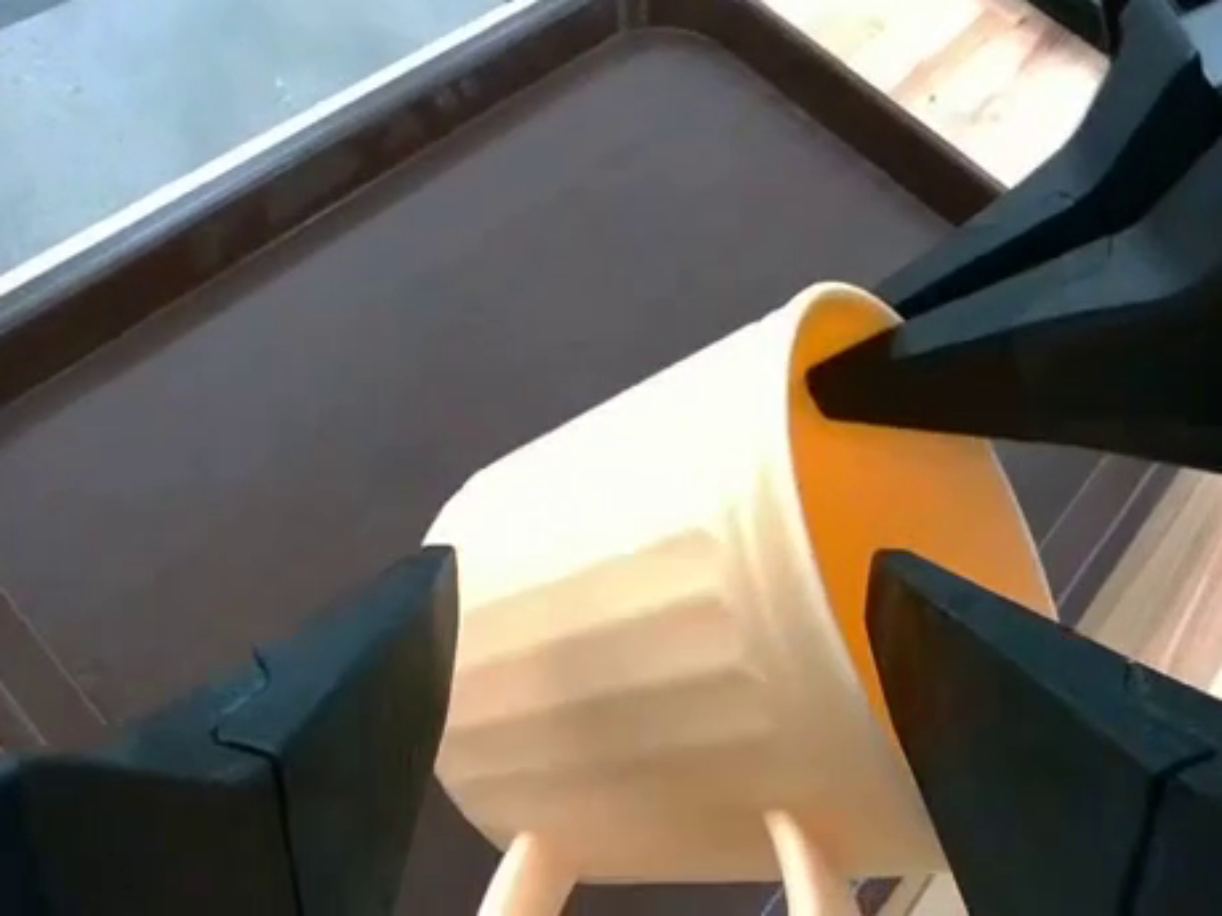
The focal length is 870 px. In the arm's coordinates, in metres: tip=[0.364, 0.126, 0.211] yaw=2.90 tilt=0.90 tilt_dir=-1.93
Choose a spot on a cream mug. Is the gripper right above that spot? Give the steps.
Cream mug: at (669, 621)
Going straight down, the gripper lands at: (676, 594)
Gap right in the image ~ -0.002 m
Gap up in the image ~ -0.005 m
Image right, in the arm's axes = (cos(yaw), sin(yaw)) = (cos(2.90), sin(2.90)) = (-0.971, 0.239)
Image up, in the arm's axes = (-sin(yaw), cos(yaw)) = (-0.239, -0.971)
Move = gap right * image right + gap up * image up = -0.002 * (-0.971, 0.239) + (-0.005) * (-0.239, -0.971) = (0.003, 0.004) m
New position = tip + move = (0.364, 0.126) + (0.003, 0.004) = (0.367, 0.130) m
Length of the move = sqrt(0.003**2 + 0.004**2) = 0.005 m
Lined up (within 0.02 m)? 0.005 < 0.02, so yes
